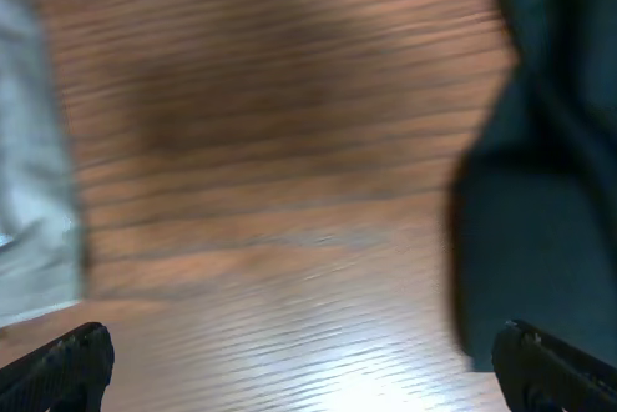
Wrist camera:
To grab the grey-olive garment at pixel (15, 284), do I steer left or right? Left.
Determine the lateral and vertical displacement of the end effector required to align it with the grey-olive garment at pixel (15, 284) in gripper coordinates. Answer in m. Left by 0.12 m, then down by 0.03 m.
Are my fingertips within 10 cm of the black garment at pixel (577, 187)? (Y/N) N.
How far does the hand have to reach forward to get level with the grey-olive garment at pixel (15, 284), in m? 0.06 m.
